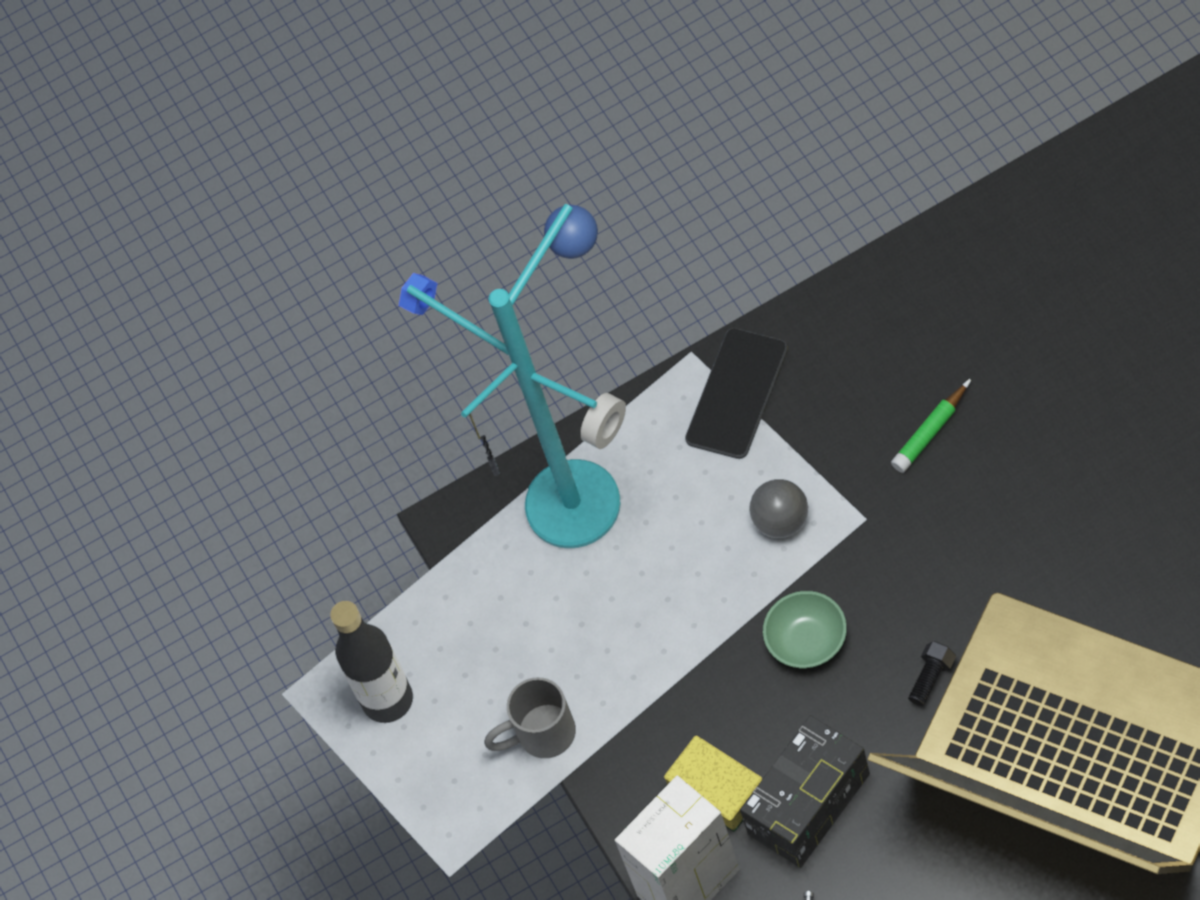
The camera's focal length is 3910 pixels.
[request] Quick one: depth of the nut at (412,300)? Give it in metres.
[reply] Approx. 4.17 meters
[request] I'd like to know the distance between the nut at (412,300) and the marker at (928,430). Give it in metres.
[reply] Approx. 0.63 meters
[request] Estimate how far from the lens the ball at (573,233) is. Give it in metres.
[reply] Approx. 4.06 meters
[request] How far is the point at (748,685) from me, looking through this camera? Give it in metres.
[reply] Approx. 4.32 meters
